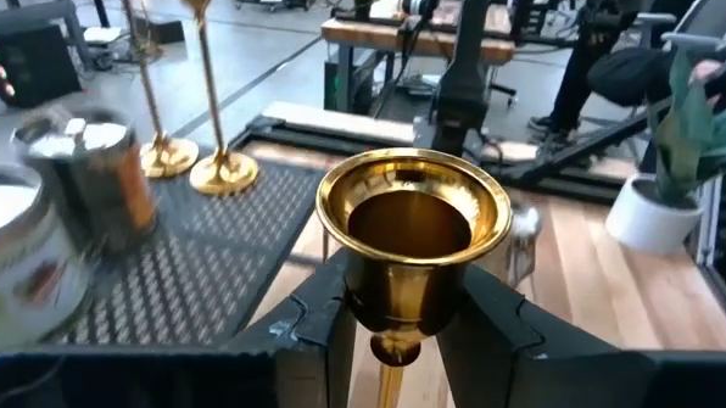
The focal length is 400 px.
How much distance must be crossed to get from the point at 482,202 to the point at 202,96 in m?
3.25

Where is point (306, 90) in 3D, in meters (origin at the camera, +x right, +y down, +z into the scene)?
(-0.453, -0.904, 3.148)

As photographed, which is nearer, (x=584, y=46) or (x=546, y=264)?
(x=546, y=264)

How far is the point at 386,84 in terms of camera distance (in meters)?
2.73

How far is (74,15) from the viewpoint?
309.9cm

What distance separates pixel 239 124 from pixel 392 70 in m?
1.17

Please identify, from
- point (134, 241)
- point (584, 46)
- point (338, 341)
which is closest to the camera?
point (338, 341)

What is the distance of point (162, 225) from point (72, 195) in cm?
7.8

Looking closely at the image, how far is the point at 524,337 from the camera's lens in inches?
2.40

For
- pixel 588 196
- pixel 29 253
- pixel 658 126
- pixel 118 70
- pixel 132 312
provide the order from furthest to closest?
pixel 118 70
pixel 588 196
pixel 658 126
pixel 132 312
pixel 29 253

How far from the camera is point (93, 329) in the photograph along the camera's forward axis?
0.834ft

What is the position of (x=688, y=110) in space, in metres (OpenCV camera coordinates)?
(0.397, -0.114, 0.482)

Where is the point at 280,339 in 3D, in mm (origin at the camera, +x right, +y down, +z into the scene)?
(-13, 21, 60)

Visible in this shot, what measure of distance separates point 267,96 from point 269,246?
2886 mm

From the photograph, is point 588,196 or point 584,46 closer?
point 588,196

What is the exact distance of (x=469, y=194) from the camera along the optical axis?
0.08 m

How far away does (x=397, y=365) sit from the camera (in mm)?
90

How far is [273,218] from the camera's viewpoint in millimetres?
361

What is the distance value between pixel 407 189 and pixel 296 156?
660mm

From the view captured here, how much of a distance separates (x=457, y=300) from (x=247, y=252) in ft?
0.88

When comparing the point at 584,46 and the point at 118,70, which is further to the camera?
the point at 118,70

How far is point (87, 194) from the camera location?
0.28m

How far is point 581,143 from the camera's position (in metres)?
0.65
